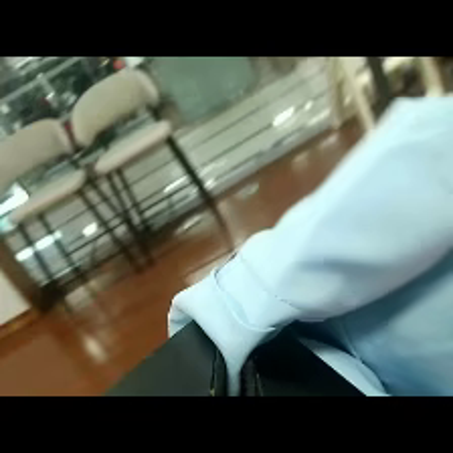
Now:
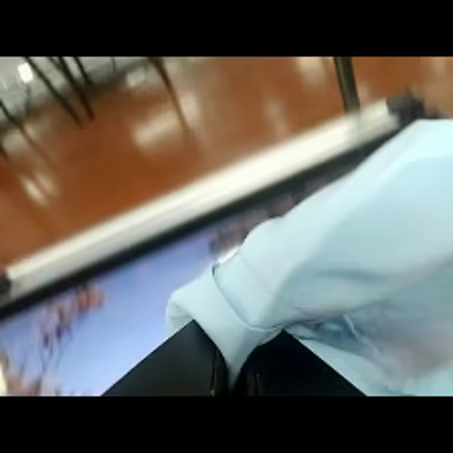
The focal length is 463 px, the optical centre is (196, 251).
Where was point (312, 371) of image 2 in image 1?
on the gripper
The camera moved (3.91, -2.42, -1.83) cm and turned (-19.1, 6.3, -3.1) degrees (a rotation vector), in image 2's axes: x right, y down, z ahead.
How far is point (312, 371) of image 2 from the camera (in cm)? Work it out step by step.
In image 1: it moves with the camera, so can't triangulate
Depth ≈ 11.3 cm
